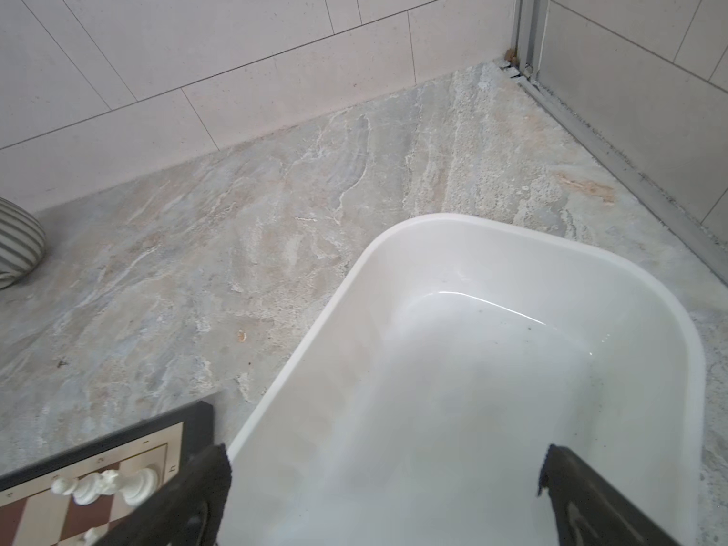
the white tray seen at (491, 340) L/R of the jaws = right
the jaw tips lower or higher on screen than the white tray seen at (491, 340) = lower
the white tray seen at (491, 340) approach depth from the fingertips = 4.5 inches
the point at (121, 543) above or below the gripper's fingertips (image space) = below
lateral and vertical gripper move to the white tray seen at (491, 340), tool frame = right 2.9 inches, down 1.7 inches
